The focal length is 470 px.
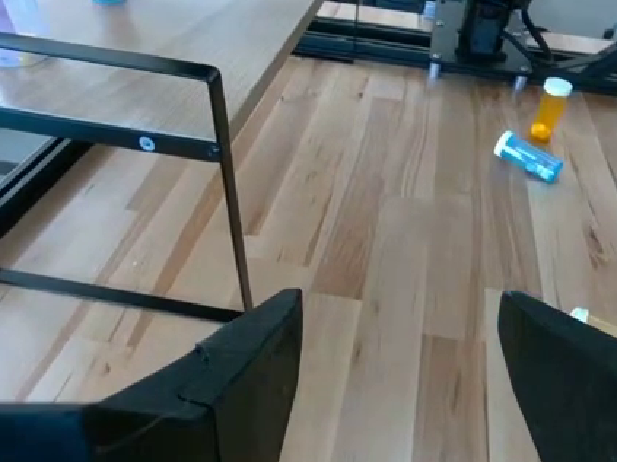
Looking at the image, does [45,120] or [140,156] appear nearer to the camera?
[45,120]

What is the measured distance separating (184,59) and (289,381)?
0.763 feet

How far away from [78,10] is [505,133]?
0.362m

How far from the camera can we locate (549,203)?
1.329 ft

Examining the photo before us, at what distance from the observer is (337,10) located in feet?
2.232

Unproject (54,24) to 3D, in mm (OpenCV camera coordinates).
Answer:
(-152, -125, 304)

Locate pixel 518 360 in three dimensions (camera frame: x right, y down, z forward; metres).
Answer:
(0.042, 0.026, 0.091)

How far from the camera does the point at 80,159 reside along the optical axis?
1.477 feet

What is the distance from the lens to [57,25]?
0.993 ft

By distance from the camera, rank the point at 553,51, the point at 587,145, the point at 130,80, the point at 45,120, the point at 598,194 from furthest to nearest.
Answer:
the point at 553,51, the point at 587,145, the point at 598,194, the point at 130,80, the point at 45,120

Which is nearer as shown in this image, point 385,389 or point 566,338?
point 566,338

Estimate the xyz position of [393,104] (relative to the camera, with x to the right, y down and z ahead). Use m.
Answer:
(0.096, -0.143, 0.527)

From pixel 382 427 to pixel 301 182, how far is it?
0.228 m

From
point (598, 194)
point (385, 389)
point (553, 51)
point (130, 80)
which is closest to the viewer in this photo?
point (130, 80)

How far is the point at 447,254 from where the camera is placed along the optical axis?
0.363 m

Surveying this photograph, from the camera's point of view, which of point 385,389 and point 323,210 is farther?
point 323,210

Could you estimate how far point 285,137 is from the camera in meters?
0.478

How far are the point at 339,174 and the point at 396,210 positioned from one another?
68mm

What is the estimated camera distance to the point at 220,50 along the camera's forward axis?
285mm

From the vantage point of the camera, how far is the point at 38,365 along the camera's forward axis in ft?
1.001

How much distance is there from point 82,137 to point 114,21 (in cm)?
11.5

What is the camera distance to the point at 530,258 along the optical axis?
0.358 meters

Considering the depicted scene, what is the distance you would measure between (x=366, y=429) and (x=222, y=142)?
177 mm
